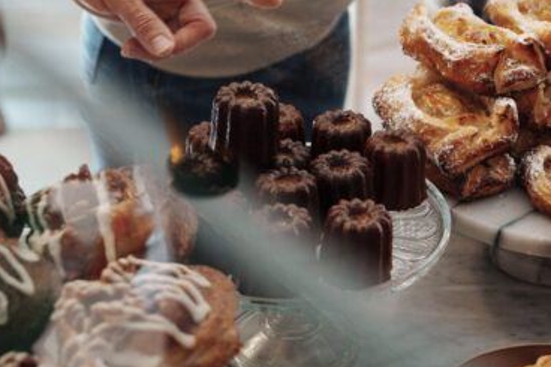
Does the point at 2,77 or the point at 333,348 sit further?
the point at 333,348

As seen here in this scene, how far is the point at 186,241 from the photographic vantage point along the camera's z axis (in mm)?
671

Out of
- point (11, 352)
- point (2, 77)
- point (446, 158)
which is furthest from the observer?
point (446, 158)

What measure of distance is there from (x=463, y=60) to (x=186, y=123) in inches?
12.5

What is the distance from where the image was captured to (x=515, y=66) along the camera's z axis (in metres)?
1.04

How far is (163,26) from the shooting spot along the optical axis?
826 millimetres

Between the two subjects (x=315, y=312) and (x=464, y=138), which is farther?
(x=464, y=138)

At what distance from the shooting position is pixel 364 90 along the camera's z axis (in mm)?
2002

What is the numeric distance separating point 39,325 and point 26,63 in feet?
0.71

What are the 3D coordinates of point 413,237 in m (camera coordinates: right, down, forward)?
(0.13, 0.05, 0.91)

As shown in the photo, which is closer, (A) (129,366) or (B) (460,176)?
(A) (129,366)

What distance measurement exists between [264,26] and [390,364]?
572 millimetres

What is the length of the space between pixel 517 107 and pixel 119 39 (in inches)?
19.7

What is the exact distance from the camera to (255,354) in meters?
0.92

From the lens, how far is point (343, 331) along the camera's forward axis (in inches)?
29.9

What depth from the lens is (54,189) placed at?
644mm

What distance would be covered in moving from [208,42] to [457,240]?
0.40 meters

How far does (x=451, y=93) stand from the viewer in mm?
1092

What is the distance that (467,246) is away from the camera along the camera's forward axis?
3.75 feet

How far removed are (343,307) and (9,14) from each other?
1.16 feet

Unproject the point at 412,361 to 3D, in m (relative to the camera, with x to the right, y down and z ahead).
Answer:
(0.12, 0.16, 0.83)

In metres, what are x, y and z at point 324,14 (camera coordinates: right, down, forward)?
(0.07, -0.23, 1.29)

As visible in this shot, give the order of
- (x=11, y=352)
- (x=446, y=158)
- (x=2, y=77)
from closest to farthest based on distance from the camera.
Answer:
1. (x=11, y=352)
2. (x=2, y=77)
3. (x=446, y=158)
